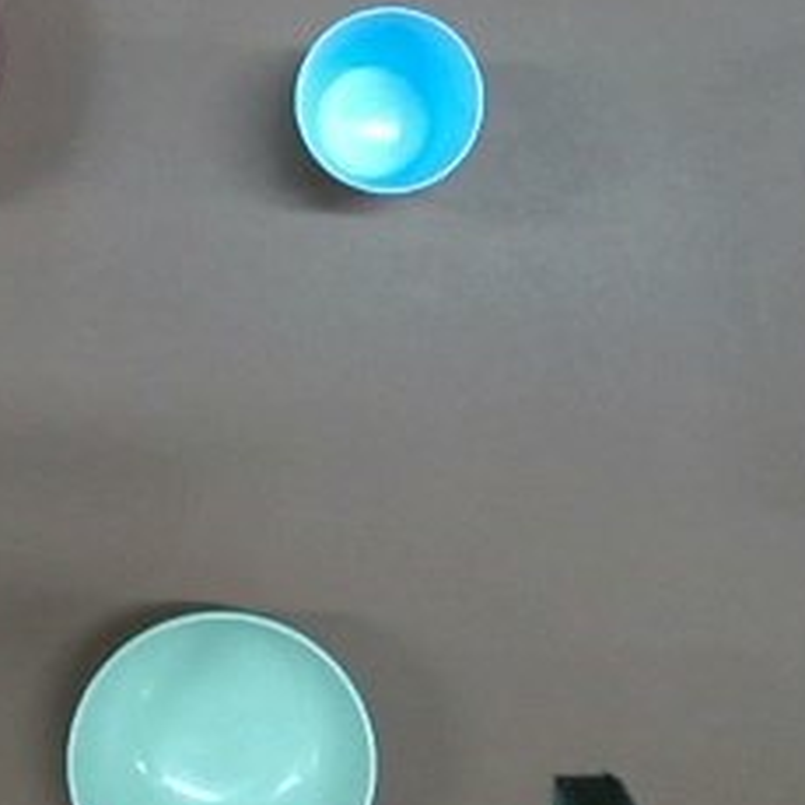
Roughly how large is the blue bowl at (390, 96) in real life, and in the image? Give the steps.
Physical span ≈ 8.1 cm
Opposite edges: (305, 58), (474, 142)
Span in the image = √((474 - 305)² + (142 - 58)²) = 189 px
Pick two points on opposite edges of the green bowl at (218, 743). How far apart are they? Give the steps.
Physical span ≈ 13.8 cm
Opposite edges: (68, 764), (376, 764)
Span in the image = 376 - 68 = 308 px
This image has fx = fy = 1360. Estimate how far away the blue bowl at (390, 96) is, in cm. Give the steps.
Depth = focal length · physical span / span in the image = 1360 · 8.1 / 189 = 58.3 cm
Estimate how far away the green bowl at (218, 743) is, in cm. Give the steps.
Depth = focal length · physical span / span in the image = 1360 · 13.8 / 308 = 60.9 cm
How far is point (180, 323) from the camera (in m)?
0.635
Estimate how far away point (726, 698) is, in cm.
63.3
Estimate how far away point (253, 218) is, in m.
0.634
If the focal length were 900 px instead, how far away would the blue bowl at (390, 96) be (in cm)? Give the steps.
Depth = focal length · physical span / span in the image = 900 · 8.1 / 189 = 38.6 cm
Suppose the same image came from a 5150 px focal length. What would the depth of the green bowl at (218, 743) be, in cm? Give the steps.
Depth = focal length · physical span / span in the image = 5150 · 13.8 / 308 = 230.7 cm
